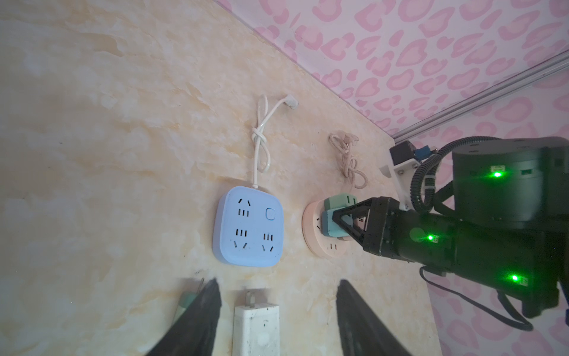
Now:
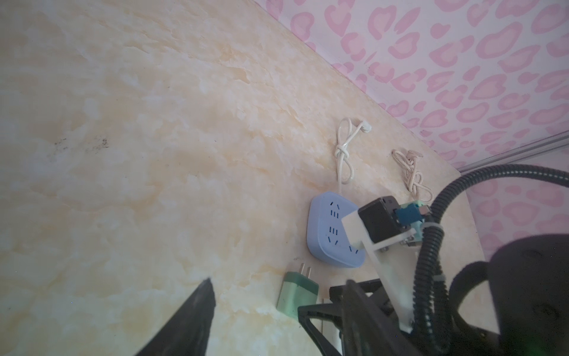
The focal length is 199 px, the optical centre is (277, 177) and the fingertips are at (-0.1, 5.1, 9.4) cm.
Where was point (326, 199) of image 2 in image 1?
[234, 196]
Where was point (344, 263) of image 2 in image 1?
[255, 266]
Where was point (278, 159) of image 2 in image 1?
[171, 154]
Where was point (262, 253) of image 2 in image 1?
[146, 278]
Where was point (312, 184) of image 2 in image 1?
[222, 178]
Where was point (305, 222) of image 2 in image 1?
[211, 226]
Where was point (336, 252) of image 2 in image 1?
[244, 256]
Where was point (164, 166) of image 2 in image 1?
out of view
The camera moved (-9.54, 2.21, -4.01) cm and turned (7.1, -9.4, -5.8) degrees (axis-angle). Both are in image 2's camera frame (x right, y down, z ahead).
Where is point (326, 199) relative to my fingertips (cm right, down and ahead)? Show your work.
Same point in image 1: (234, 196)
Lens distortion: small
Corrected for the turn = (234, 196) rotated by (-7.1, 9.4, 5.8) degrees = (264, 218)
Disparity in x = 264 - 326 = -62 px
Pixels from centre = 264 - 277 = -13 px
Depth = (focal length · move right - pixels from centre · move ahead) / disparity = (199 · (-9.54) - (-13) · (-4.01)) / (-62) = (-1898.46 - 52.13) / (-62) = -1950.59 / (-62) = 31.5 cm
Right of the camera ≈ 7.8 cm
Down from the camera ≈ 3.1 cm
From the fingertips = (right, down, depth) - fingertips = (7.8, 3.1, 31.5) - (-0.1, 5.1, 9.4) = (7.9, -2.0, 22.1) cm
Would the fingertips close on that exact spot? no
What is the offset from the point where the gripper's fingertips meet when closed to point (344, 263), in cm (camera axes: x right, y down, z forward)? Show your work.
Same point in image 1: (255, 266)
Lens distortion: small
Corrected for the turn = (255, 266) rotated by (-7.1, 9.4, 5.8) degrees = (277, 295)
Disparity in x = 277 - 344 = -67 px
Pixels from centre = 277 - 277 = 0 px
Depth = (focal length · move right - pixels from centre · move ahead) / disparity = (199 · (-9.54) - 0 · (-4.01)) / (-67) = (-1898.46 - 0) / (-67) = -1898.46 / (-67) = 28.3 cm
Right of the camera ≈ 9.7 cm
Down from the camera ≈ 11.4 cm
From the fingertips = (right, down, depth) - fingertips = (9.7, 11.4, 28.3) - (-0.1, 5.1, 9.4) = (9.8, 6.3, 18.9) cm
Would the fingertips close on that exact spot? no
